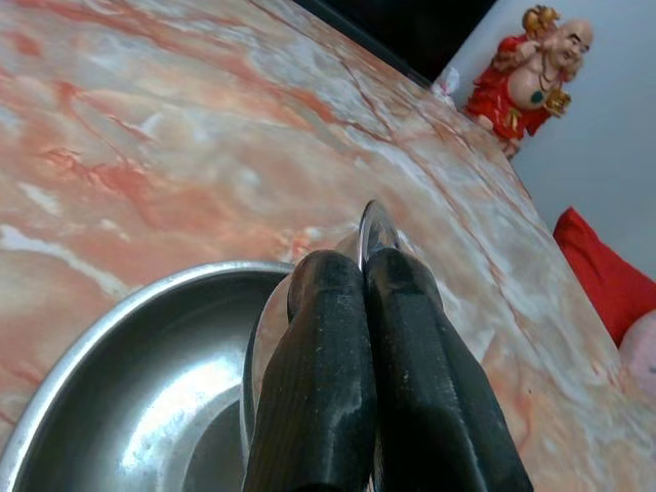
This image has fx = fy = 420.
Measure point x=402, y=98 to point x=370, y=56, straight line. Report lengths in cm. 13.2 cm.
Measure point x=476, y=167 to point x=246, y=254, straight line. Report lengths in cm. 48.5 cm.
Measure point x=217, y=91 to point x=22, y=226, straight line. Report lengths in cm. 22.0 cm.
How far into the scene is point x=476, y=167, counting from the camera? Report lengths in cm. 63.4 cm.
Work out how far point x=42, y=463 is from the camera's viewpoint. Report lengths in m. 0.118 m.
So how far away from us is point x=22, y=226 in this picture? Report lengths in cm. 19.0 cm.
